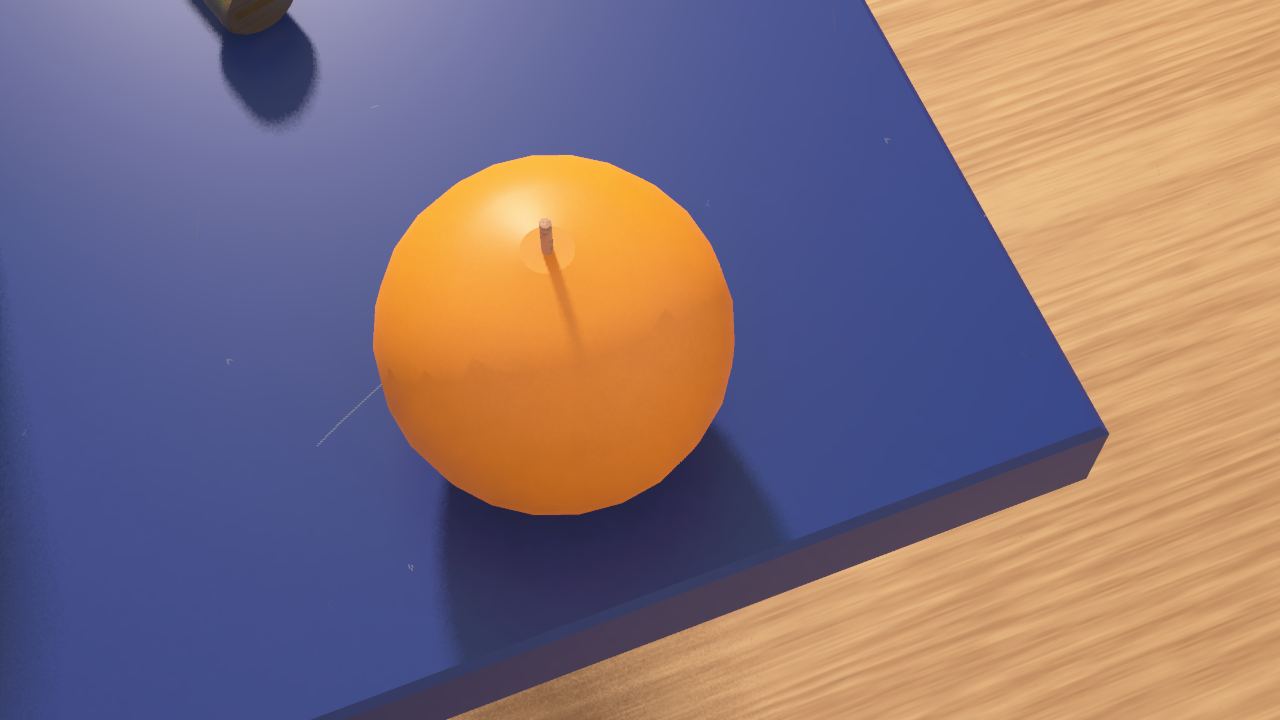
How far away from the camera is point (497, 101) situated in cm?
48.5

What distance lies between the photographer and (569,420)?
376mm

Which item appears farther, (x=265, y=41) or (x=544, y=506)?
(x=265, y=41)

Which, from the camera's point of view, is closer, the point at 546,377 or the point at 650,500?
the point at 546,377

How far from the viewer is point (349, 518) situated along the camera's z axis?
431 millimetres

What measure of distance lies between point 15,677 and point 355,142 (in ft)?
0.513

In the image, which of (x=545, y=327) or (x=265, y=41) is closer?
(x=545, y=327)

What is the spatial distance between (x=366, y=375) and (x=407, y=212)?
4.7cm

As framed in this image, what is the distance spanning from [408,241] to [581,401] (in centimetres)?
5.4

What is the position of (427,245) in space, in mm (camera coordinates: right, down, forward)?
(-44, -24, 388)

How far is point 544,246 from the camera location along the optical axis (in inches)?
14.79

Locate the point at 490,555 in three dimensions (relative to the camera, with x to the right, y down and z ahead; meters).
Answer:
(-0.034, 0.045, 0.426)

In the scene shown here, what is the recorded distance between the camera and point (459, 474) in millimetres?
395

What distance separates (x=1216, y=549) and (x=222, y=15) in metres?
0.997

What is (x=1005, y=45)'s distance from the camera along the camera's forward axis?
1510 millimetres

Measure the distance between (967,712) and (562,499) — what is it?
0.916 meters

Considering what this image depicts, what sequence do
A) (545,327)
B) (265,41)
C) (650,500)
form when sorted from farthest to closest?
(265,41) > (650,500) > (545,327)

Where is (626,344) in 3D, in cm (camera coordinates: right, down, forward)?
(-0.3, -0.3, 37.6)

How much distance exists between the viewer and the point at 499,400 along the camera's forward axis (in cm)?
37.6

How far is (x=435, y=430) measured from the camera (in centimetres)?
38.7

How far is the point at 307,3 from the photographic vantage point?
1.639 feet

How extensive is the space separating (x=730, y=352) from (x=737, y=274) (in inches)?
2.42

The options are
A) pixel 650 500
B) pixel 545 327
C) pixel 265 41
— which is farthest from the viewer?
pixel 265 41
